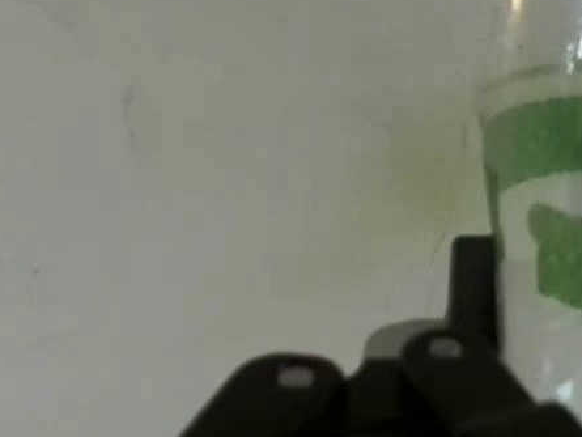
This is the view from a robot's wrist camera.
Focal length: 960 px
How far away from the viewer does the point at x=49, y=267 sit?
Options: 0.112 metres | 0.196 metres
0.196 metres

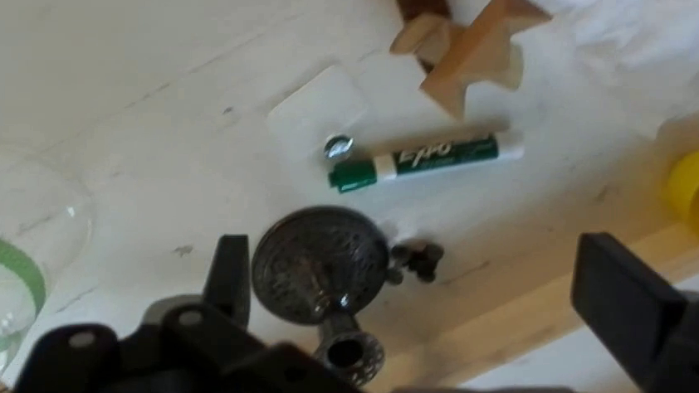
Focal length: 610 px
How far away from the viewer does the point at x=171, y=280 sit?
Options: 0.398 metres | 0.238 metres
0.398 metres

